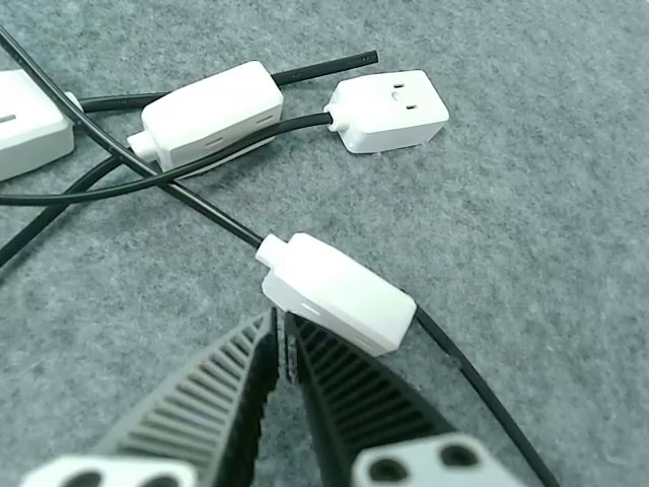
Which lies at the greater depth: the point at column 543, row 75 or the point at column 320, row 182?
the point at column 543, row 75
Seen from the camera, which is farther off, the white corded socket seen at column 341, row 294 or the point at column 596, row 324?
the point at column 596, row 324
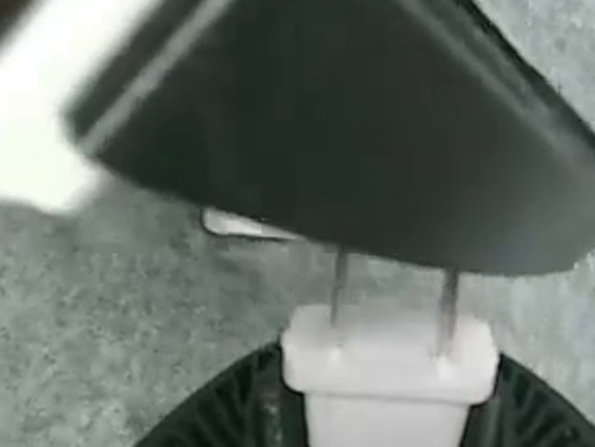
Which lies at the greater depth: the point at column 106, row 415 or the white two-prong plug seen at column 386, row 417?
the point at column 106, row 415
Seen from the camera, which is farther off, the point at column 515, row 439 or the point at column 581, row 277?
the point at column 581, row 277
